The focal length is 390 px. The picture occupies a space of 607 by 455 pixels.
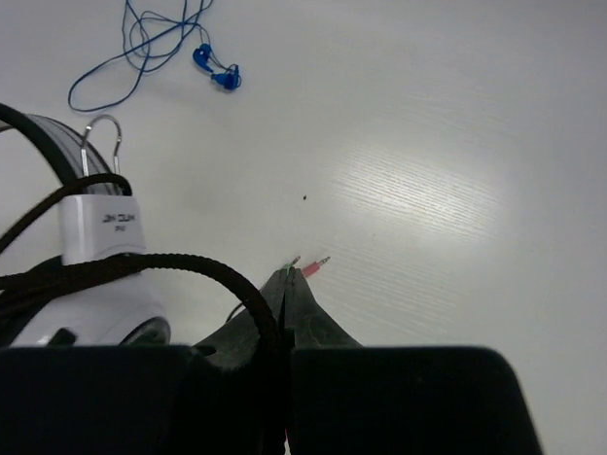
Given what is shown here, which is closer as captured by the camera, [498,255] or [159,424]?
[159,424]

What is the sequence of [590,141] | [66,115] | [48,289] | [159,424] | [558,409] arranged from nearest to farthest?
1. [159,424]
2. [48,289]
3. [558,409]
4. [590,141]
5. [66,115]

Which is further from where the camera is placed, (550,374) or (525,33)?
(525,33)

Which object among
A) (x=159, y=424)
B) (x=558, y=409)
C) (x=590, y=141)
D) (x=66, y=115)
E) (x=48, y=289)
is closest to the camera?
(x=159, y=424)

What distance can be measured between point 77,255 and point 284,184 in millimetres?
255

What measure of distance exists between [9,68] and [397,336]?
1.670ft

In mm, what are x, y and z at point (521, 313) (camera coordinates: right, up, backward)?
(214, -84, -374)

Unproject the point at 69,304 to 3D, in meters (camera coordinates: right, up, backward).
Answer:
(-0.095, -0.031, -0.154)

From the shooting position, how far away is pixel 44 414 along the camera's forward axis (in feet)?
0.100

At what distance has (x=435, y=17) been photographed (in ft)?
1.345

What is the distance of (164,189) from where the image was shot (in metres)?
0.402

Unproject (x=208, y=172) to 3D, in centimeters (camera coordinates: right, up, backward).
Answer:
(-9.9, 5.7, -40.2)

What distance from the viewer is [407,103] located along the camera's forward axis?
0.401 meters

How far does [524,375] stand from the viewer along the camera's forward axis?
36.7 cm

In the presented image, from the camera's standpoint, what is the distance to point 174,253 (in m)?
0.394

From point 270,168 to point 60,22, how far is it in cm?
29.3

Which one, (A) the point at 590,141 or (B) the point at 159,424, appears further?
(A) the point at 590,141

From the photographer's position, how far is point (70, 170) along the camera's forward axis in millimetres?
169

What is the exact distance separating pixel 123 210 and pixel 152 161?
244 millimetres

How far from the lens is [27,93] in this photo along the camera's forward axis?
41.9 centimetres

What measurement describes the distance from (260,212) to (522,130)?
0.283 m

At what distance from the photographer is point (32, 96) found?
16.47 inches

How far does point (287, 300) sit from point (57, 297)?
0.342ft
